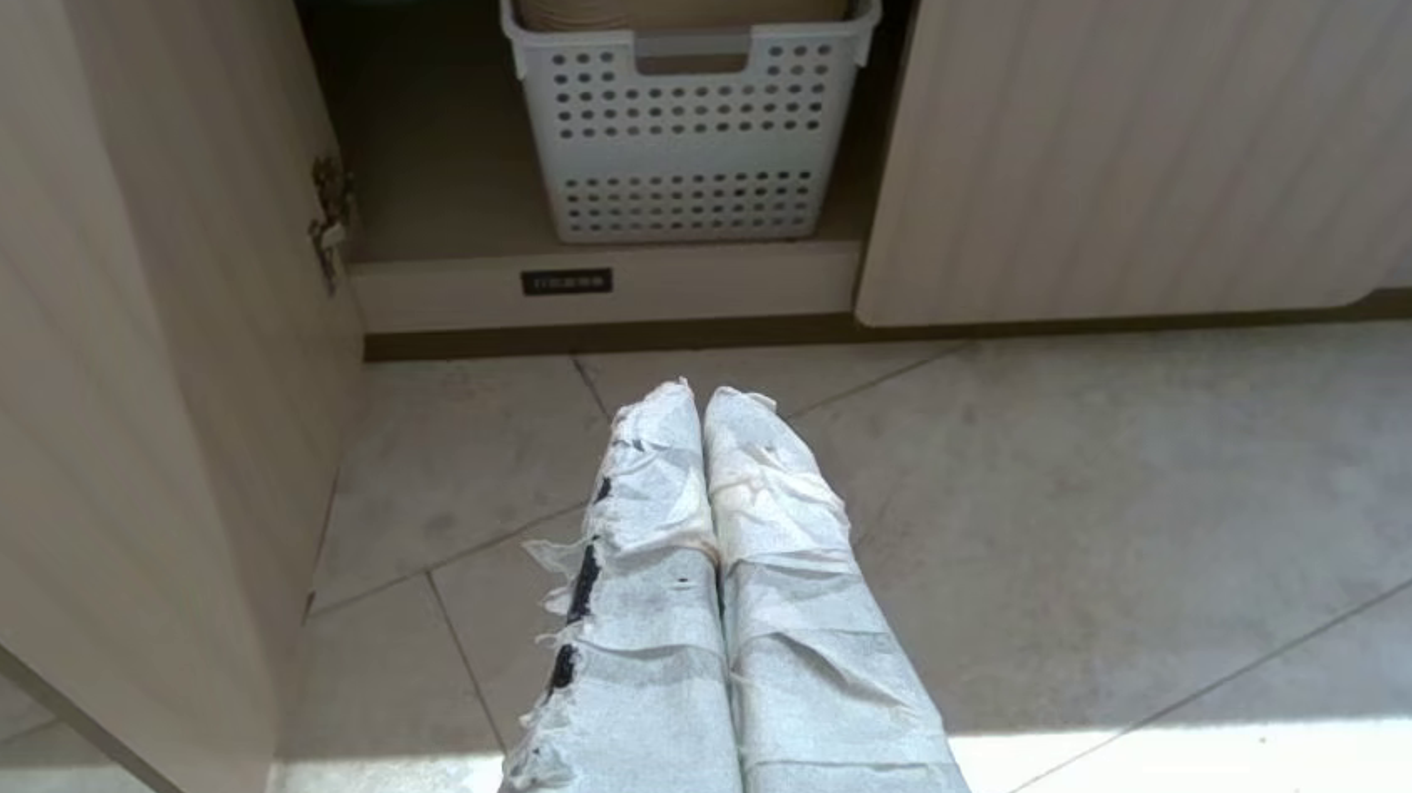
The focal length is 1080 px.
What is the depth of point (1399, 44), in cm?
65.8
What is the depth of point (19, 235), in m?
0.435
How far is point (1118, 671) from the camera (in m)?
0.759
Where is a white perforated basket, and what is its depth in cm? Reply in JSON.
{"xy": [685, 151], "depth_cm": 81.5}
